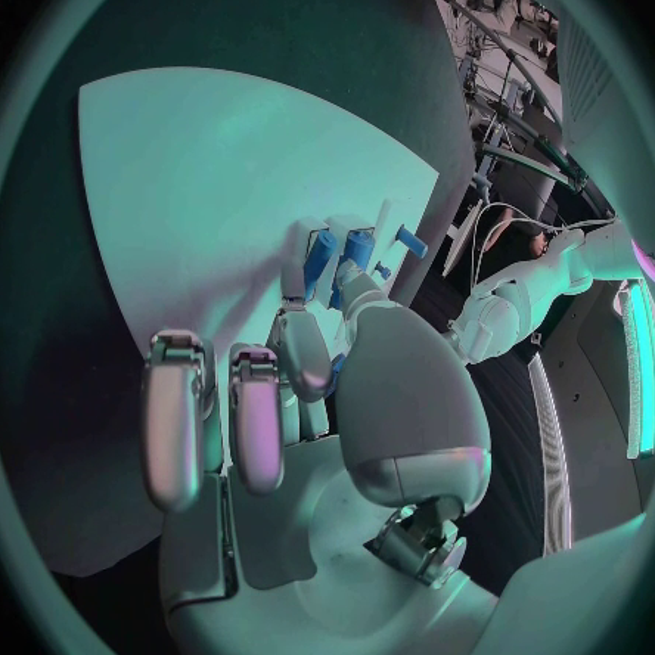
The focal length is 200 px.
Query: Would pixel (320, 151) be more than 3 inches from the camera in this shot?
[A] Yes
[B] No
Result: A
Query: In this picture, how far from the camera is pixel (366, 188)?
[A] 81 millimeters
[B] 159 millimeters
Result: B
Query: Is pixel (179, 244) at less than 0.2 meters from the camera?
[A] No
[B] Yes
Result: B
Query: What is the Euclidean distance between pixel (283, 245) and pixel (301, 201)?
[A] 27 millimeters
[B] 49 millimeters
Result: A
